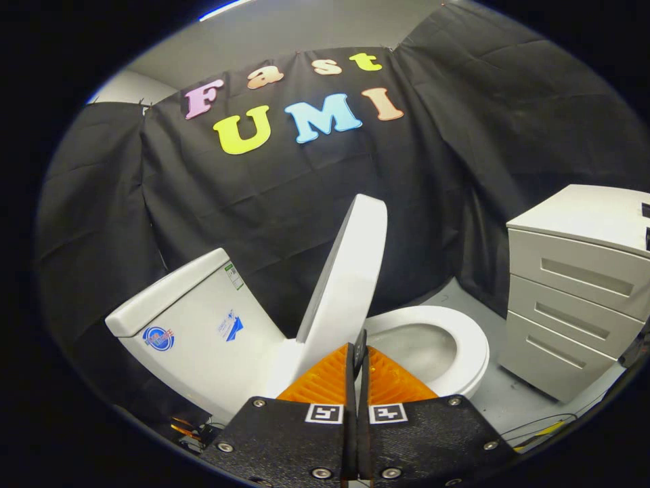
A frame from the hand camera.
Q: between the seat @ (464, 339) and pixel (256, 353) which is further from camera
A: Pixel (256, 353).
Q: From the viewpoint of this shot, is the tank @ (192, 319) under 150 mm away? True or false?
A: False.
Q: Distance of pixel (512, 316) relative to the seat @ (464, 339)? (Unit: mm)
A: 206 mm.
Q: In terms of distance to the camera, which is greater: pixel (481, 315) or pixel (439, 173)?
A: Pixel (439, 173).
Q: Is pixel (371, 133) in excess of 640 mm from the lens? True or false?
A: True.
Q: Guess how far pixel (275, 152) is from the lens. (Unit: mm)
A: 1028 mm.
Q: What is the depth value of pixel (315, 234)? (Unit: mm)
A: 1073 mm.
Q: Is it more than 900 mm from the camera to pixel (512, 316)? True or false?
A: False.
